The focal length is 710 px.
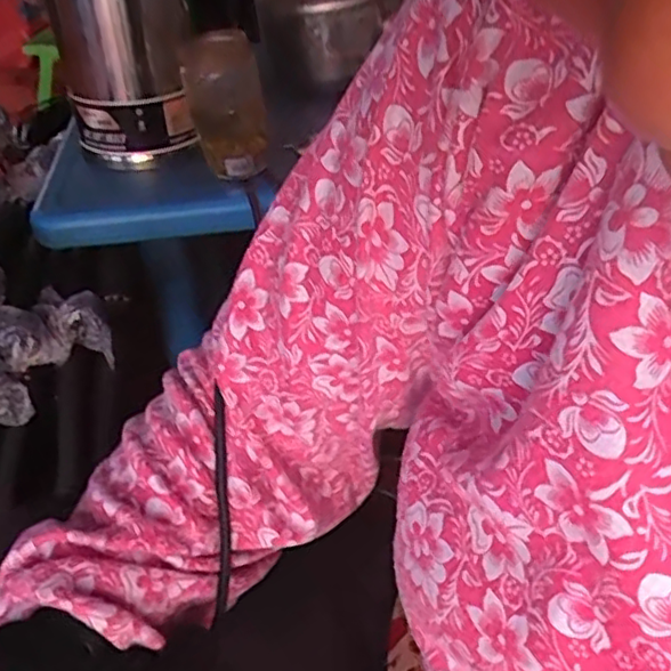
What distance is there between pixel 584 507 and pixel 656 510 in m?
0.019

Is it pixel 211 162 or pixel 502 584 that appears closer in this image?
pixel 502 584

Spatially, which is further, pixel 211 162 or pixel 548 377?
pixel 211 162

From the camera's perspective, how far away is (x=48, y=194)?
76.3 centimetres

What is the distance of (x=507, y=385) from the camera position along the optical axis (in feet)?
0.816

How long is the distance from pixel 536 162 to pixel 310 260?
11.3 cm

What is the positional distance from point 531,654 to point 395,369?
128 millimetres

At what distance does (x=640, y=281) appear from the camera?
0.181 metres

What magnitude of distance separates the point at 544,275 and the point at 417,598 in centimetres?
14.2

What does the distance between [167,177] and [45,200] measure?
133 millimetres

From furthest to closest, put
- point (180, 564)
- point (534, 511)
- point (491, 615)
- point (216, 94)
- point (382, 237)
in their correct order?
point (216, 94) → point (180, 564) → point (382, 237) → point (491, 615) → point (534, 511)

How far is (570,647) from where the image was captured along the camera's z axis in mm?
216

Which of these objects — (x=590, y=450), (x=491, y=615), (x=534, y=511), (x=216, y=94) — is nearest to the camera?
(x=590, y=450)

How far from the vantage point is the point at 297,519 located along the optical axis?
35.7 centimetres

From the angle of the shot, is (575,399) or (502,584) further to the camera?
(502,584)

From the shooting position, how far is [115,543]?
12.08 inches

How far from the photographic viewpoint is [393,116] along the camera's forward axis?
0.821 ft

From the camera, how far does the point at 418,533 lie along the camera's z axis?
27.7cm

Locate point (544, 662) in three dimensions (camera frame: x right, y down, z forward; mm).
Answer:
(66, 103, 222)

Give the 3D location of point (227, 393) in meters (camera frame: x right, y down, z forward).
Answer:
(-0.051, 0.027, 0.334)

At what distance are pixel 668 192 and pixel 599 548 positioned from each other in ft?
0.324

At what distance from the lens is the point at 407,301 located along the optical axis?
279mm

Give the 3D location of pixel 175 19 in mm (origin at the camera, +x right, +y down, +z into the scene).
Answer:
(-171, -336, 752)
